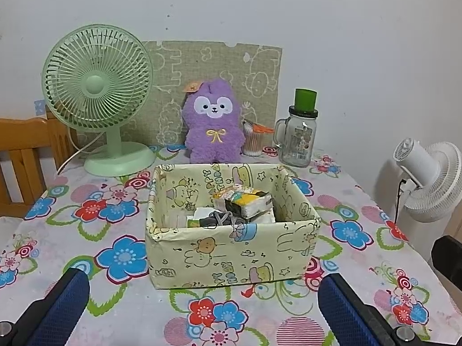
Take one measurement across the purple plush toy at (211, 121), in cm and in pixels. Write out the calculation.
Real size ≈ 12.4 cm
Edges: (187, 124), (239, 119)
Size in pixels = √((239 - 187)² + (124 - 119)²) = 52 px
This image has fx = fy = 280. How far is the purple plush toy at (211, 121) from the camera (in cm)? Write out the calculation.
Depth = focal length × real size / size in pixels = 280 × 12.4 / 52 = 66.8 cm
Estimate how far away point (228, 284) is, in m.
0.33
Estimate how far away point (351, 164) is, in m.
0.84
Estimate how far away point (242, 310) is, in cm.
30.5
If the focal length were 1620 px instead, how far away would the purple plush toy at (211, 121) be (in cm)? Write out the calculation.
Depth = focal length × real size / size in pixels = 1620 × 12.4 / 52 = 386.3 cm
